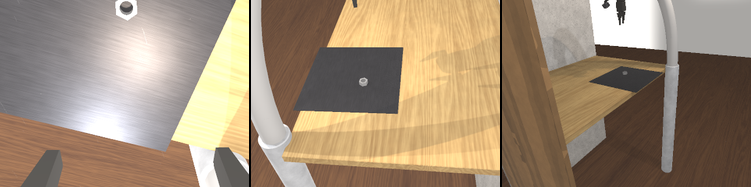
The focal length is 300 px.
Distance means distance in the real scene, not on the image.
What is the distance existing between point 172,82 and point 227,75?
0.081m

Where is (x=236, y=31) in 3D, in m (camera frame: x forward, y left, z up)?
(0.393, -0.149, 0.082)

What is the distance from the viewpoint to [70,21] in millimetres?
392

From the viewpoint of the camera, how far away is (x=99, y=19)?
39.0cm

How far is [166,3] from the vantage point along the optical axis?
378 mm

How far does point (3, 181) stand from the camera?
1.784 meters

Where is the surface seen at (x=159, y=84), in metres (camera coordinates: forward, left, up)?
(0.432, -0.051, 0.013)

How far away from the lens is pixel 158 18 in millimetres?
387

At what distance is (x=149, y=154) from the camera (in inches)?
65.71

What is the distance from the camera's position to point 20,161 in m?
1.711

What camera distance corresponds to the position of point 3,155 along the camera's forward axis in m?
1.690

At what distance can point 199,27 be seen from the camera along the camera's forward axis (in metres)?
0.391

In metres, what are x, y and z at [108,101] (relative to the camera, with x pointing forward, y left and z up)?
(0.446, 0.024, -0.011)
